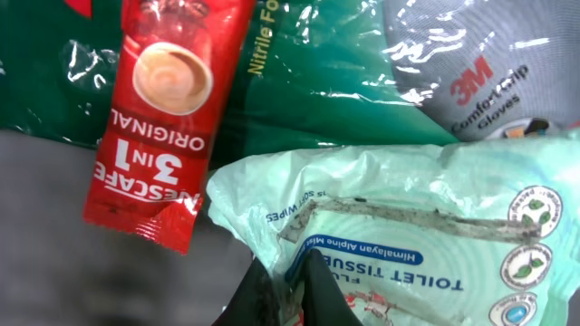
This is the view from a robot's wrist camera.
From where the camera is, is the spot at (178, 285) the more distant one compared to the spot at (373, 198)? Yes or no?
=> Yes
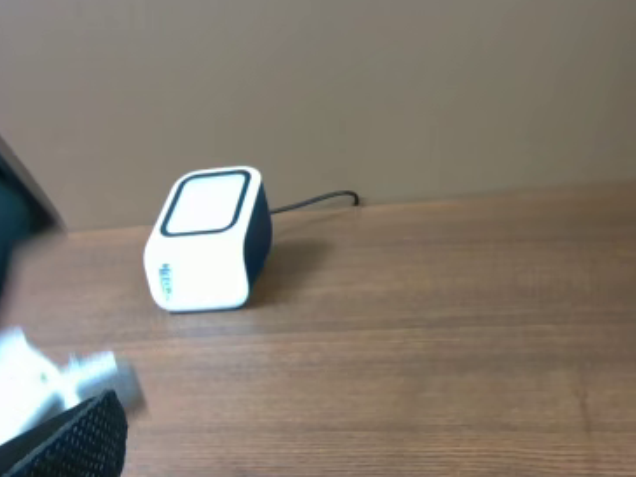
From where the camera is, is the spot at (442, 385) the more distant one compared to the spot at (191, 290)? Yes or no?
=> No
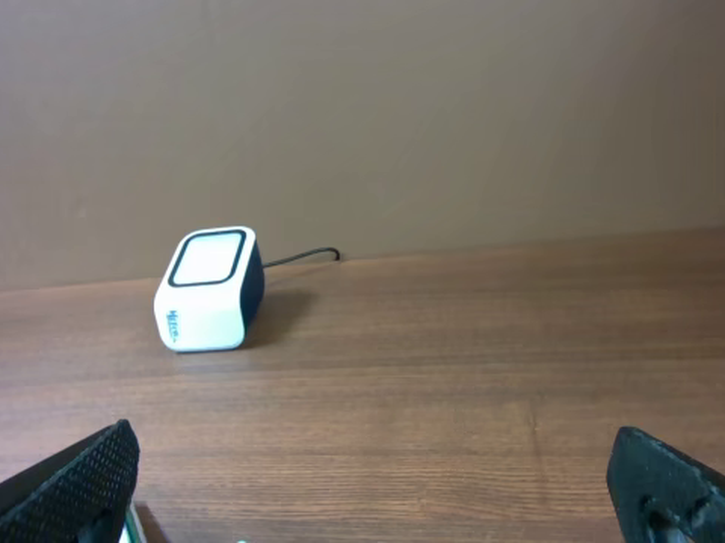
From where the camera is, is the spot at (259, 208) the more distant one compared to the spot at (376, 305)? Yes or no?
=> Yes
